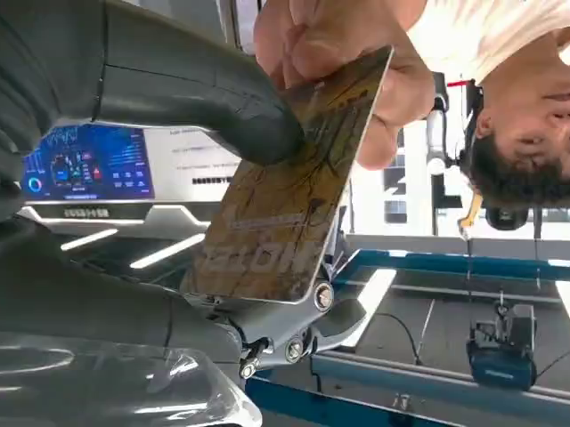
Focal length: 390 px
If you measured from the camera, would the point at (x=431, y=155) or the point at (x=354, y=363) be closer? Should be the point at (x=431, y=155).
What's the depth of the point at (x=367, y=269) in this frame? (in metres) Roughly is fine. Estimated at 4.3 m.
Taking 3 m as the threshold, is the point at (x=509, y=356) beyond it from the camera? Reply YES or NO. NO.
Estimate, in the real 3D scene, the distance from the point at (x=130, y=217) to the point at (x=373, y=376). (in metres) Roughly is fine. I'd say 5.5 m.
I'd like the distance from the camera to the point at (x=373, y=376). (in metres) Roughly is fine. 2.3 m, roughly.
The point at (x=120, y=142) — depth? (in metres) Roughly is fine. 6.2 m or so.
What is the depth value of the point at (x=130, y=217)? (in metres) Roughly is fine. The camera is 6.6 m from the point at (x=130, y=217).
